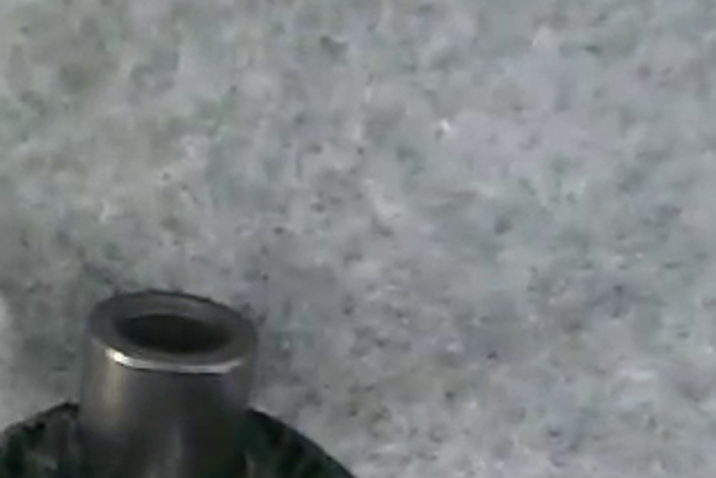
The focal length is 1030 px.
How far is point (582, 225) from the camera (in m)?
0.118
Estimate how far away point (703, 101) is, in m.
0.113
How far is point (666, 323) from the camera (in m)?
0.121
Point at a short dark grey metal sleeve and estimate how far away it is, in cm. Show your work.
Pixel: (168, 355)
Endpoints: (83, 455), (235, 474)
Span in the image = sqrt((235 - 83)^2 + (474 - 455)^2) = 153 px
Actual span: about 1.7 cm
Depth = focal length * actual span / span in the image = 1030 * 1.7 / 153 = 11.4 cm
